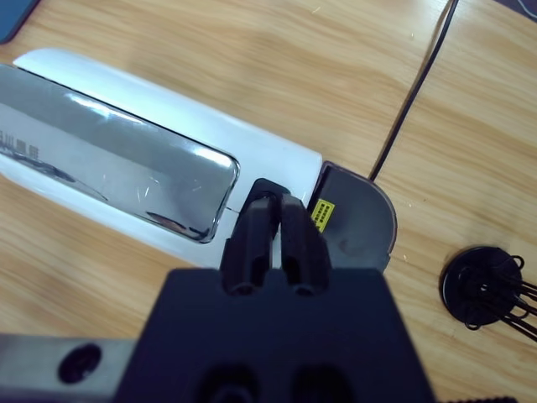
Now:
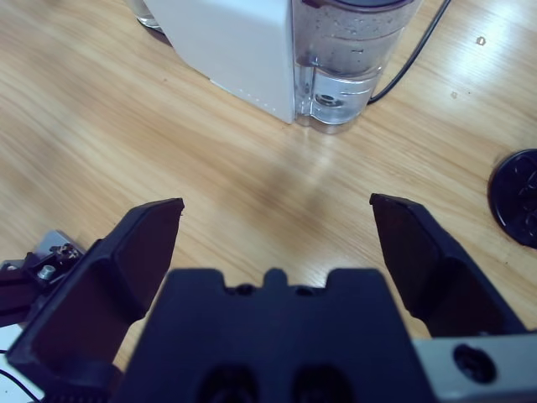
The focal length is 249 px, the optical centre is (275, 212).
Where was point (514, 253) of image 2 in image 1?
[459, 328]
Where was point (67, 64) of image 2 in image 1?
[47, 200]
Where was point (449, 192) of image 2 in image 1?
[409, 288]
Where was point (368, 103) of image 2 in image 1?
hidden
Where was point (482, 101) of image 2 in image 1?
[436, 206]
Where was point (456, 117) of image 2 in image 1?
[413, 223]
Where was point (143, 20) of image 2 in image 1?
hidden
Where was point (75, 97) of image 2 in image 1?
[68, 235]
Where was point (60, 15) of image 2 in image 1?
hidden
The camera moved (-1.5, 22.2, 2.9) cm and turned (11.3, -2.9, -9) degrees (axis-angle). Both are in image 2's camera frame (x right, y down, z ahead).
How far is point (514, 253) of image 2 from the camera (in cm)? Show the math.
In image 1: (459, 328)
Lens distortion: too large to triangulate
Depth ≈ 26.3 cm
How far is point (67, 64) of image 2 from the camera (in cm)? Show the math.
In image 1: (47, 200)
Lens distortion: too large to triangulate
Depth ≈ 35.6 cm
